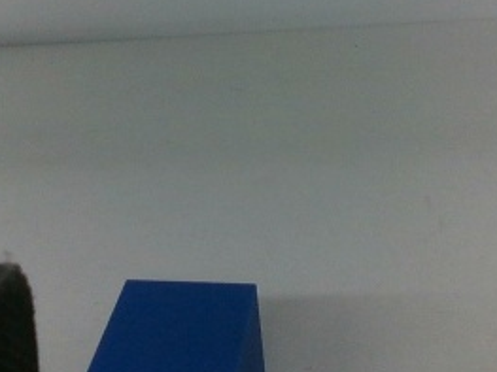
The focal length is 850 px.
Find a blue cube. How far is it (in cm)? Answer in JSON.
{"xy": [178, 357], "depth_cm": 28.2}
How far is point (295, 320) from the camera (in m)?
0.362
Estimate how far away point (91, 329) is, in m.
0.367
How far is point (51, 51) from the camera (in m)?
0.634
